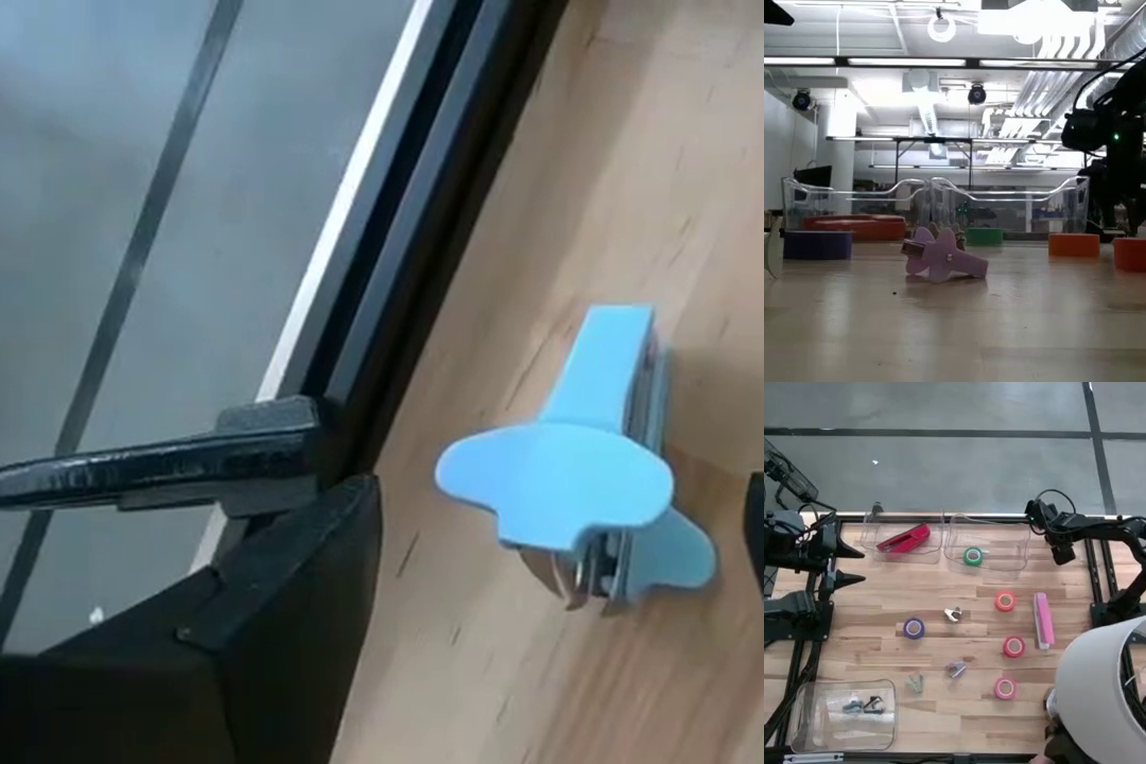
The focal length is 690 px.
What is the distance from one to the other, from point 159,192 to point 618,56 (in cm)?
163.0

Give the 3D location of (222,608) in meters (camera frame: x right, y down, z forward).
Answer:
(-0.015, 0.021, 0.069)

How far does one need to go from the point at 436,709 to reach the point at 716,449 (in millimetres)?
86

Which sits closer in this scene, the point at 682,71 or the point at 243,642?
the point at 243,642

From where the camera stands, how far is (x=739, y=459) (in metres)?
0.122

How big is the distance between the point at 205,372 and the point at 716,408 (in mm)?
1444

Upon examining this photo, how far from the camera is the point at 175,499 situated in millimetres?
161

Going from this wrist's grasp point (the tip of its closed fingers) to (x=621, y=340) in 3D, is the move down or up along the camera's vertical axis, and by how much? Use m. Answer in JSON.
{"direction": "up", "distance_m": 0.025}

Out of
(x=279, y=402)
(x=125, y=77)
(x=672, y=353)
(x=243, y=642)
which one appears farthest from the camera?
(x=125, y=77)

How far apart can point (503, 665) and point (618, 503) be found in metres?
0.070

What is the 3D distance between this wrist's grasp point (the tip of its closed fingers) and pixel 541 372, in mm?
47

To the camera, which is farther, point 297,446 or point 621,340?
point 297,446

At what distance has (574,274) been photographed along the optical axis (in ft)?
0.474

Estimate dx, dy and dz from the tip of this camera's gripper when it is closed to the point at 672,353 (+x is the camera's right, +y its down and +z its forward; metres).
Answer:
(0.027, -0.024, 0.026)

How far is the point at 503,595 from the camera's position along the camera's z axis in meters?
0.149

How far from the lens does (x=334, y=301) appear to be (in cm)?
15.8

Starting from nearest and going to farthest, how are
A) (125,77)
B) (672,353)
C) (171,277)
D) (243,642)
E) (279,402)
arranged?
(243,642), (672,353), (279,402), (171,277), (125,77)

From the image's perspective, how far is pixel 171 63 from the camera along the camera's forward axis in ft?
5.467

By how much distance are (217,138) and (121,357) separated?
52.7cm

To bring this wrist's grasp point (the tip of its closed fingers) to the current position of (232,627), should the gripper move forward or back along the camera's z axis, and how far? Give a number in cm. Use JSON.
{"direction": "back", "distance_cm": 4.0}

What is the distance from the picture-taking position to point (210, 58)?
5.217 ft

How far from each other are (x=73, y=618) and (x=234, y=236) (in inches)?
36.53

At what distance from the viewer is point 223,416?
0.529ft

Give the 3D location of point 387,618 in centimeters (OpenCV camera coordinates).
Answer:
(0.2, 5.6, 16.6)

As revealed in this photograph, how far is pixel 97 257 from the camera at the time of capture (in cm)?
175.8

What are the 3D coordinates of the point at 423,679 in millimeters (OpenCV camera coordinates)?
(10, 68, 159)
